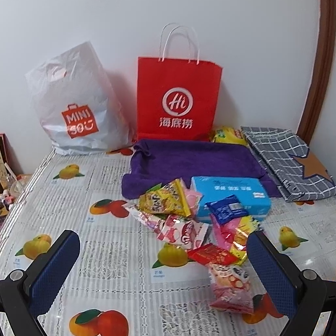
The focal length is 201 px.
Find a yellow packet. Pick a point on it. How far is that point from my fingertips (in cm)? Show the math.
Where the fingertips would meet: at (163, 226), depth ≈ 13.1 cm
Yellow packet: at (164, 201), depth ≈ 32.1 cm
Forward = object depth - fingertip depth = 32.1 - 13.1 = 19.0 cm
Right of the fingertips ≈ 0.1 cm
Down from the fingertips ≈ 0.8 cm
Distance = sqrt(forward^2 + right^2 + down^2) = sqrt(19.0^2 + 0.1^2 + 0.8^2) = 19.0 cm
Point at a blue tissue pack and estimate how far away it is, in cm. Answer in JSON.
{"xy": [247, 196], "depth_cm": 36.4}
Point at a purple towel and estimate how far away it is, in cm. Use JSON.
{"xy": [194, 164], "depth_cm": 55.1}
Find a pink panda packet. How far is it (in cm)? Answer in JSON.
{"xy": [229, 287], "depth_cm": 21.9}
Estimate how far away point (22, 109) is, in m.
0.583
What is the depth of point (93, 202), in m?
0.407
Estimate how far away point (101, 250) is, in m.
0.314
